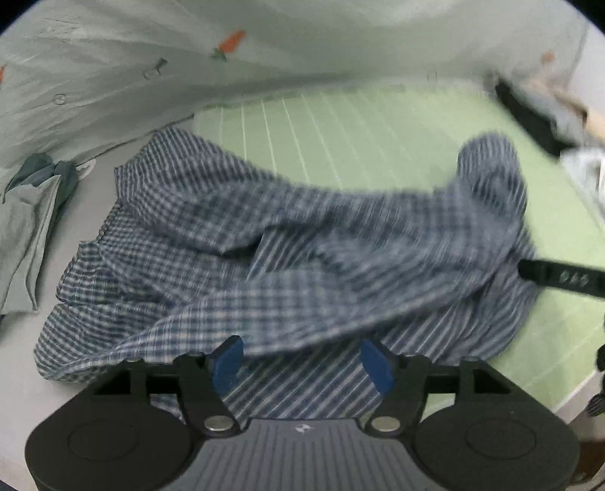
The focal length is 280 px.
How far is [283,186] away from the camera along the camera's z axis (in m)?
0.303

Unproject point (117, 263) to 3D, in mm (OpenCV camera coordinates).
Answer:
(-215, -3, 281)

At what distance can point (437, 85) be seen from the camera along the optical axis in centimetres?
47.6

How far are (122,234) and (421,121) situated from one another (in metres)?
0.481

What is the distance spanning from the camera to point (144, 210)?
1.008 feet

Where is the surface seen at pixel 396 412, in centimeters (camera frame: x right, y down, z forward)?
(2.5, 3.7, 6.1)

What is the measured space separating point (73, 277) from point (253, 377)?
0.915ft

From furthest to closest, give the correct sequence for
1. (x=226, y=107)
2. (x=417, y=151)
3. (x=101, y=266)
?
(x=226, y=107), (x=417, y=151), (x=101, y=266)

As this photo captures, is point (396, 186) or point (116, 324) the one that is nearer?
point (116, 324)

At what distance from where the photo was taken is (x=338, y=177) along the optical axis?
0.328m

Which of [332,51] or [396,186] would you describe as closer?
[396,186]

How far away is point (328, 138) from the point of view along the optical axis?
14.51 inches

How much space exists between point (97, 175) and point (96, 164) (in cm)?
4.4

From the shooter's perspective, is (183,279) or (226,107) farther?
(226,107)

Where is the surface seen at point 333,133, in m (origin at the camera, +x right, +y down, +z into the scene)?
(0.051, -0.196, 0.376)

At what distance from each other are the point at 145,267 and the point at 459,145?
472mm

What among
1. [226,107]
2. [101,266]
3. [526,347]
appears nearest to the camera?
[526,347]

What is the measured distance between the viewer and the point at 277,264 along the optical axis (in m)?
0.262

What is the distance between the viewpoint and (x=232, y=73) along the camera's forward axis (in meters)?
0.408

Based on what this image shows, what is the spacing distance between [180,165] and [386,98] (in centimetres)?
37.7

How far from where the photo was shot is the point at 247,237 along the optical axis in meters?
0.274

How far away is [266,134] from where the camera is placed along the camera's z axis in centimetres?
38.7

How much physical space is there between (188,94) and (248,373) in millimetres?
480
